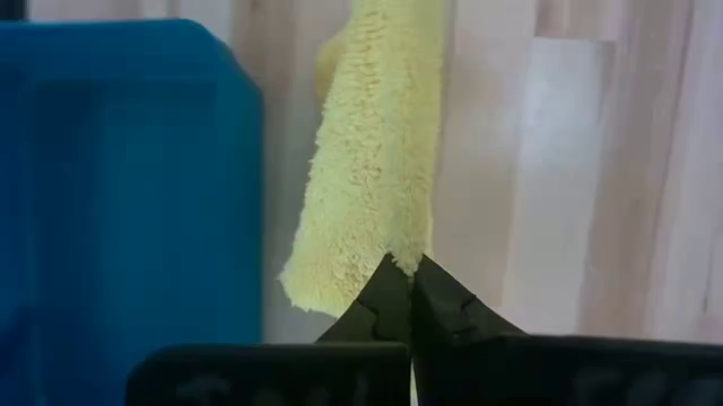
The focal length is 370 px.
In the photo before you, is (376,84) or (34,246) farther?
(34,246)

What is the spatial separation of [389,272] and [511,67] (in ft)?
0.54

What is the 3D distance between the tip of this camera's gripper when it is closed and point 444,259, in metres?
0.12

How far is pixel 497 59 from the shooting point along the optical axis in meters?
0.20

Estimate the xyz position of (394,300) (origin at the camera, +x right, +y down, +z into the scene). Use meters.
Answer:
(0.007, 0.019, 0.075)

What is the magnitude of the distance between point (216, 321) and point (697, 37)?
32.4 cm

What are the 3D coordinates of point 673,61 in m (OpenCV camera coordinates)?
(0.165, -0.076, 0.193)

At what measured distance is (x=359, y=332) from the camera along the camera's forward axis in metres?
0.06

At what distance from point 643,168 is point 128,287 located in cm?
33.1

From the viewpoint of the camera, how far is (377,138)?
110 mm

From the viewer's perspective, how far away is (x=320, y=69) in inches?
8.46

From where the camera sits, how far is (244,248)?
20.8cm

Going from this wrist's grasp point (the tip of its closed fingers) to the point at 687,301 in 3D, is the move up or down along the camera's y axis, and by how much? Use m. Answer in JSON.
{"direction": "down", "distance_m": 0.036}

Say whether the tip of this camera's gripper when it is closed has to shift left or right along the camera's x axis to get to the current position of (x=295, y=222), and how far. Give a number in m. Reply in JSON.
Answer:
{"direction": "left", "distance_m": 0.052}

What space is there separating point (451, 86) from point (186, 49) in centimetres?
14.2

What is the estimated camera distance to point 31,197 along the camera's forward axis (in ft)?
0.82

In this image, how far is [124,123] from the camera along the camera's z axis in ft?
0.78

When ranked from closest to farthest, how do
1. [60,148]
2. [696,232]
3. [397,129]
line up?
[397,129] → [696,232] → [60,148]

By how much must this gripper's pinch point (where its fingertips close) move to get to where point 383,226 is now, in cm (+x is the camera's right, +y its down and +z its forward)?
(-0.4, -1.2, 0.1)

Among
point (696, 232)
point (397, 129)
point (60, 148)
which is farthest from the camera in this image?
point (60, 148)

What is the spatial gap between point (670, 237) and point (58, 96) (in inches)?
15.22

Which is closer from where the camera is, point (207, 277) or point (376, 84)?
point (376, 84)

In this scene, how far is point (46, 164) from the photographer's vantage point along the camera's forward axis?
0.815 ft

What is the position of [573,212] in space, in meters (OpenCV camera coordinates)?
(0.120, 0.004, 0.208)

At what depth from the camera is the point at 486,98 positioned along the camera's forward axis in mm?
207

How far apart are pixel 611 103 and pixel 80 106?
0.33 m
